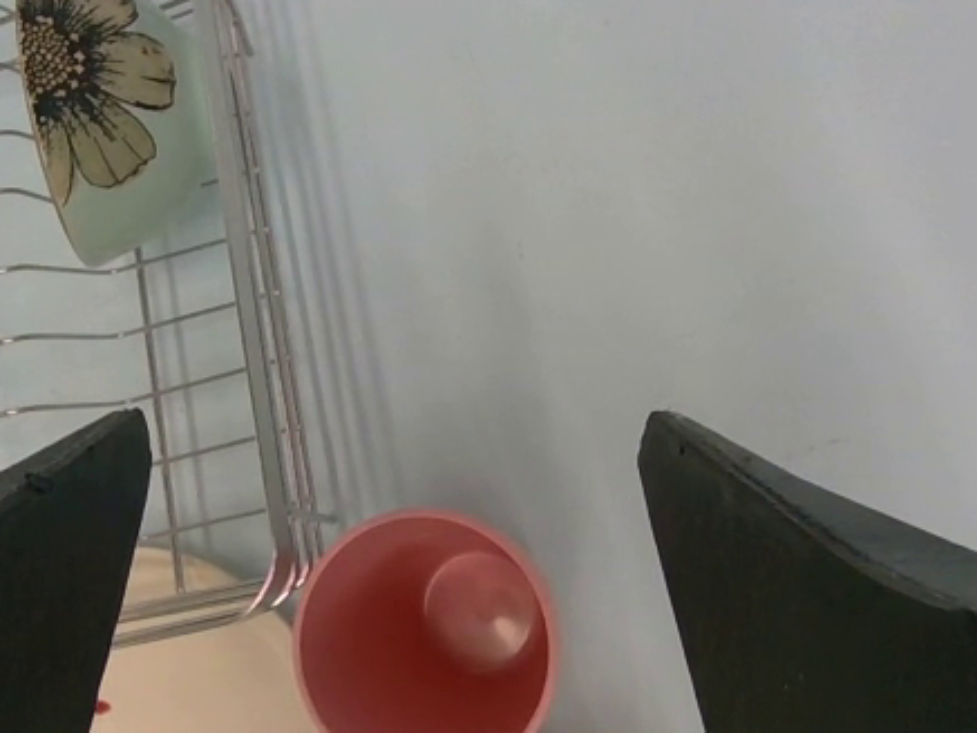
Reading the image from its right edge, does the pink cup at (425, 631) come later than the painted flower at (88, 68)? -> No.
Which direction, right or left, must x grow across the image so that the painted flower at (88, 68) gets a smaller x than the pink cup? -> Right.
